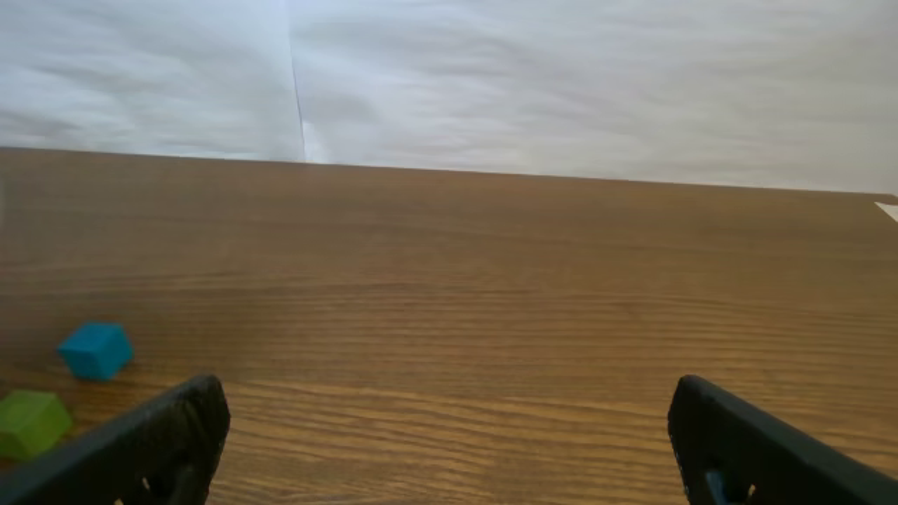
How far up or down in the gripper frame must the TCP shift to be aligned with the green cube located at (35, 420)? 12.7cm down
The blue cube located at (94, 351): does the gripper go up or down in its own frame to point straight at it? down
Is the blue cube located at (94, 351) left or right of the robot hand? left
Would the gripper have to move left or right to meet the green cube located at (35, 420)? left
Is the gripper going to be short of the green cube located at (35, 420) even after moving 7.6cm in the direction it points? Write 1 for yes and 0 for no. 1
